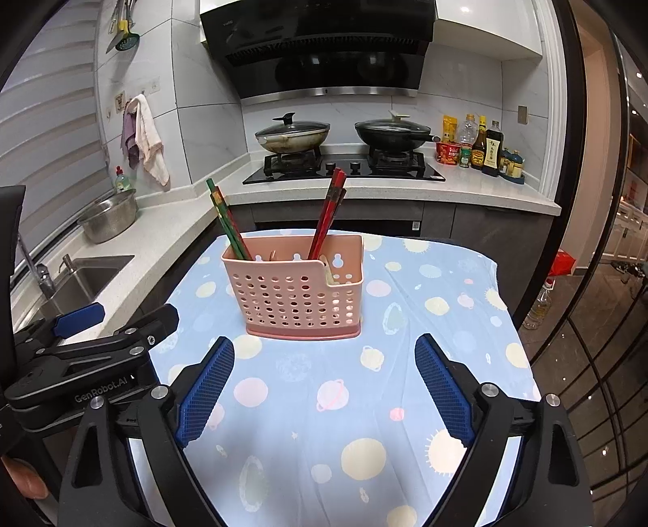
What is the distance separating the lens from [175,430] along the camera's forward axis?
5.1 cm

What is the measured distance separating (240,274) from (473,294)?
42.0 cm

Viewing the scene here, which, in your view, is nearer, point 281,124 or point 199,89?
point 199,89

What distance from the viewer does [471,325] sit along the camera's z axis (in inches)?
14.65

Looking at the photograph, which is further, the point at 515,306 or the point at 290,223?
the point at 515,306

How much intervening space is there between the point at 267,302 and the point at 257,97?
3.851 feet

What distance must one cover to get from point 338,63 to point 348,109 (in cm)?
27.3

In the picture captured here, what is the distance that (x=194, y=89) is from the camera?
0.675 metres

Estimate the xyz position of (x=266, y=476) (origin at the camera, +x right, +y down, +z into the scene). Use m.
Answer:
(-0.068, 0.234, 0.212)

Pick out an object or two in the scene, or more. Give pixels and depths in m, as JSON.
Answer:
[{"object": "holder", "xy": [297, 291], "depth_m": 0.323}, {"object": "green chopsticks", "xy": [227, 221], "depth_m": 0.328}, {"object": "red chopsticks", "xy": [328, 213], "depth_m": 0.312}]

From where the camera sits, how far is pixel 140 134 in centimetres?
61.4

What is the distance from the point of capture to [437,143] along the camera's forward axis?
3.334 feet

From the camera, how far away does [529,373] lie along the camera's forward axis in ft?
0.910

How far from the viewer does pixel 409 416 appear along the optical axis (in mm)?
266

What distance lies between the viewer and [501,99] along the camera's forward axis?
881 mm

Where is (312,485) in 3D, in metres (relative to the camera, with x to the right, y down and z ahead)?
(-0.015, 0.235, 0.204)

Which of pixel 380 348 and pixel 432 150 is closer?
pixel 380 348

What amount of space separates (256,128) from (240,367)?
1.271m
